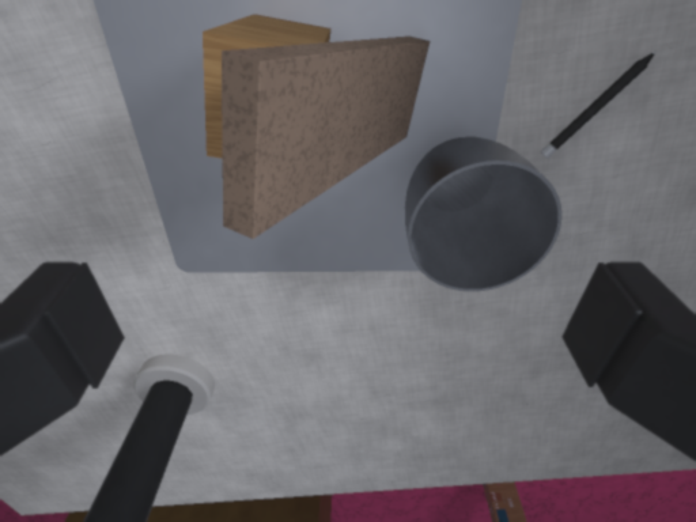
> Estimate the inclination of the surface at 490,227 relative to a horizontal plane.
~76°
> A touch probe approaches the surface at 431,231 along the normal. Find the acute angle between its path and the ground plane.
~14°
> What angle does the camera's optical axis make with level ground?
~56°
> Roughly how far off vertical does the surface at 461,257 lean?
~6°
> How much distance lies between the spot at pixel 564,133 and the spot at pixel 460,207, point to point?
~9.7 cm
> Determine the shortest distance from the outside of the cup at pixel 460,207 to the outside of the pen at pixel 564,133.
~3.2 cm
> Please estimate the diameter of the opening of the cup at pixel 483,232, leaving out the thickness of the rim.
~9.5 cm
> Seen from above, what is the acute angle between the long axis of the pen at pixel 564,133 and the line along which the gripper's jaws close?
~53°
